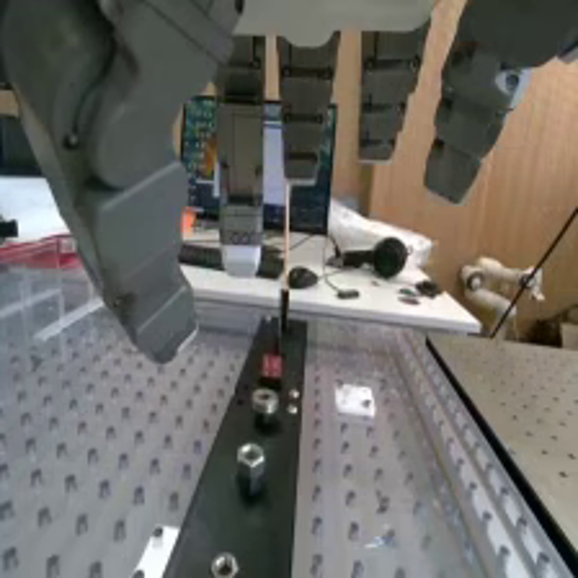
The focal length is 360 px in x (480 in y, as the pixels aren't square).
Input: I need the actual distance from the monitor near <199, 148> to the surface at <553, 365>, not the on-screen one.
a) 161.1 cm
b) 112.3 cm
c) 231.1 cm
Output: b
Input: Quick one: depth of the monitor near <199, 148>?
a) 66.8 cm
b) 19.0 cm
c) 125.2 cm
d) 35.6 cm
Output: c
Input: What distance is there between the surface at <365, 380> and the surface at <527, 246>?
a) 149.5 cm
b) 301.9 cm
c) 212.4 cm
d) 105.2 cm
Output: b
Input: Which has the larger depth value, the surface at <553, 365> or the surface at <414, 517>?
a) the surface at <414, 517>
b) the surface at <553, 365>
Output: b
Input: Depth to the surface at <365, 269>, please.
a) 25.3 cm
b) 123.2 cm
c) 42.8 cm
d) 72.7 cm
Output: b
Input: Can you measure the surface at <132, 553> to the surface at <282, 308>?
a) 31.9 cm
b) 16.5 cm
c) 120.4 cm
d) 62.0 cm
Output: a
